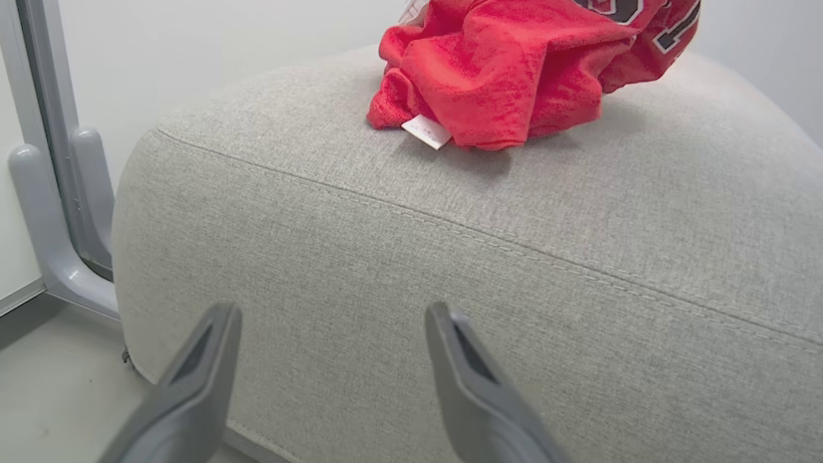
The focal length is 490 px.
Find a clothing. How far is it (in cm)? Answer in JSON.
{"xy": [528, 37], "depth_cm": 25.0}
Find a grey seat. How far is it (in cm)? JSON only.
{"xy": [608, 268], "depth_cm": 23.3}
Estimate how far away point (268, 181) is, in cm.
29.9
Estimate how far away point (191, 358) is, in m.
0.086
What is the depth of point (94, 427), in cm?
52.1
